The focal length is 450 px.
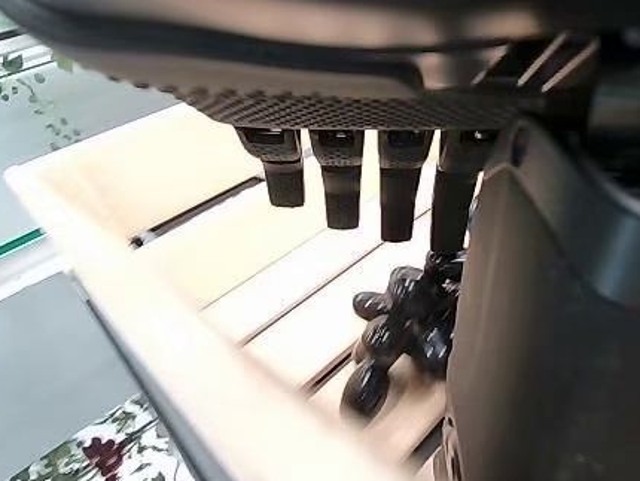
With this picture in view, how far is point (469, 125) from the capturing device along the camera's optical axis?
0.256ft

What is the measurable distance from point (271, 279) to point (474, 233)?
0.260 m

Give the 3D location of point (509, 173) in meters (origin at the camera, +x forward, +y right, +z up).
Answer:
(0.062, 0.027, 0.009)

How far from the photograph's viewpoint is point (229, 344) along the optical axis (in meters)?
0.136

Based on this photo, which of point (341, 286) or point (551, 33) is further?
point (341, 286)

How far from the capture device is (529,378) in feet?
0.199

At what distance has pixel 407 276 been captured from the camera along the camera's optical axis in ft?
0.656

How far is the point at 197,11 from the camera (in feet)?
0.176

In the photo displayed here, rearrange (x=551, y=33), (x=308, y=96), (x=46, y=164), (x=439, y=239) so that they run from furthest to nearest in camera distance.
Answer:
(x=46, y=164)
(x=439, y=239)
(x=308, y=96)
(x=551, y=33)

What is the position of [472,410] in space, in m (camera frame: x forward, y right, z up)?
(0.073, 0.026, -0.029)

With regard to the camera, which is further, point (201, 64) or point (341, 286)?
point (341, 286)

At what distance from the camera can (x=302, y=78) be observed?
0.209 feet

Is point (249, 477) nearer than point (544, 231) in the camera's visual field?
No

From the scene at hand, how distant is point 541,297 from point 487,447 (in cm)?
3.0

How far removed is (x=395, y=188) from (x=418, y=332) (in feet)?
0.237

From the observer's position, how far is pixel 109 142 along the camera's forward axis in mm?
292

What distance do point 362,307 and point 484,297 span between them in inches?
6.39

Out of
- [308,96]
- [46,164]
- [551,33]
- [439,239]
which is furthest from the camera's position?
[46,164]

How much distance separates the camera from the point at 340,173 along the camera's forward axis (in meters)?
0.151

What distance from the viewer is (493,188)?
67 millimetres

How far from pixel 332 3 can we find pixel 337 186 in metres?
0.105

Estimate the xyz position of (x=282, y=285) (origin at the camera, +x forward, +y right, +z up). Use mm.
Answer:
(314, -26, -31)
